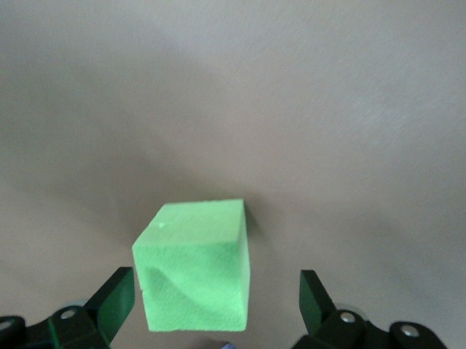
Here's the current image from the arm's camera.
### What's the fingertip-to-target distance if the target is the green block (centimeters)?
2.9 cm

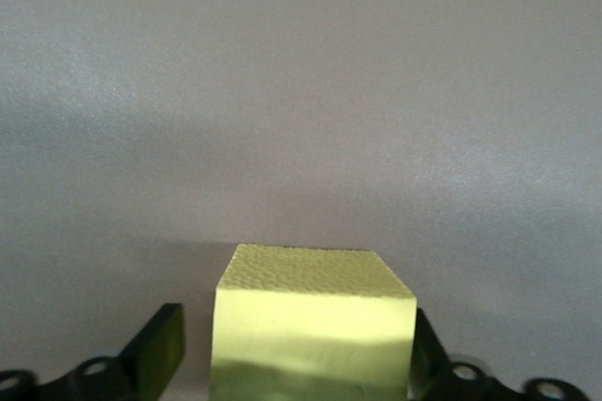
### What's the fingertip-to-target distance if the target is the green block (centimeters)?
5.3 cm

